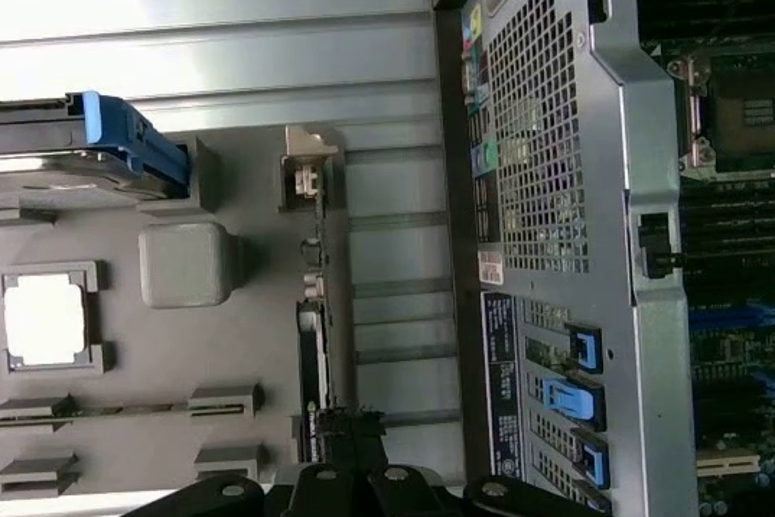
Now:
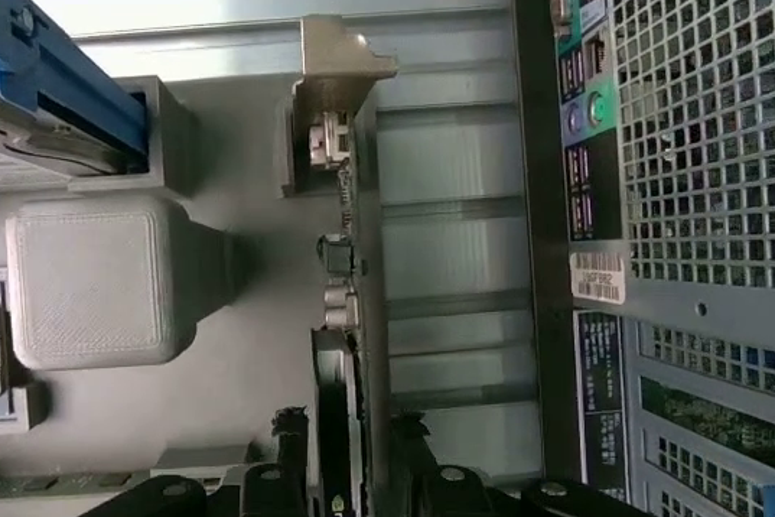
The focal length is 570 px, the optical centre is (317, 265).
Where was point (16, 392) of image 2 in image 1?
[94, 347]
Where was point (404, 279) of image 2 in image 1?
[366, 270]
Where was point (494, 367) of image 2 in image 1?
[428, 332]
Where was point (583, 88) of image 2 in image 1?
[481, 140]
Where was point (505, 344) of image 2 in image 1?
[436, 316]
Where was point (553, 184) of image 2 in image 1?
[465, 203]
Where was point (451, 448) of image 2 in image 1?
[398, 391]
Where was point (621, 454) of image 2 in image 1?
[514, 391]
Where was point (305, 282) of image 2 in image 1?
[292, 270]
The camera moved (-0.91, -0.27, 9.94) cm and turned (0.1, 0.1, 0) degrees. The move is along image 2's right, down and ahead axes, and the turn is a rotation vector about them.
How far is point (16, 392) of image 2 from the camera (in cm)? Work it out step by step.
In image 1: (94, 347)
Lens distortion: small
With the camera's turn undone = (94, 347) rotated by (-0.1, -0.1, 0) degrees = (93, 348)
Parallax in x = 93 − 16 = 77 px
Pixels from centre = 93 − 317 = -224 px
Depth = (focal length × move right − pixels from centre × move ahead) / parallax = (570 × (-0.91) − (-224) × 9.94) / 77 = (-518.7 − (-2226.56)) / 77 = 1707.86 / 77 = 22.2 cm
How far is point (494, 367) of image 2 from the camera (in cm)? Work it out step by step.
In image 1: (428, 332)
Lens distortion: small
With the camera's turn undone = (428, 332) rotated by (-0.1, -0.1, 0) degrees = (427, 333)
Parallax in x = 427 − 494 = -67 px
Pixels from centre = 427 − 317 = 110 px
Depth = (focal length × move right − pixels from centre × move ahead) / parallax = (570 × (-0.91) − 110 × 9.94) / (-67) = (-518.7 − 1093.4) / (-67) = -1612.1 / (-67) = 24.1 cm
